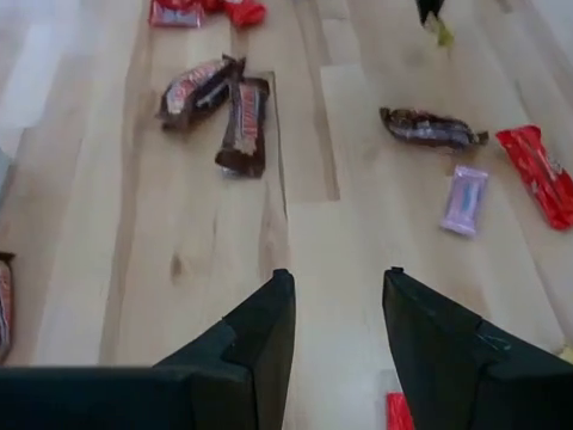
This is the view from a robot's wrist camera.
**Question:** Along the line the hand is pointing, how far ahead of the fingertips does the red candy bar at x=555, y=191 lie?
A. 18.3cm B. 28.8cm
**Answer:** A

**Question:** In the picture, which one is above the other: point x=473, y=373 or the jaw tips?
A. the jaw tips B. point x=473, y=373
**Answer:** A

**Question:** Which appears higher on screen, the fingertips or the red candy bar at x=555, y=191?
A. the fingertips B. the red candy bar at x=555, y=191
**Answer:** B

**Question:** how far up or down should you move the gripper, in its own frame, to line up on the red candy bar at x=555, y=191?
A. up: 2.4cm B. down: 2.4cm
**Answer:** B

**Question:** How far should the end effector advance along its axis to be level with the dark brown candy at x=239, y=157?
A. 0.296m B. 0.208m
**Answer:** B

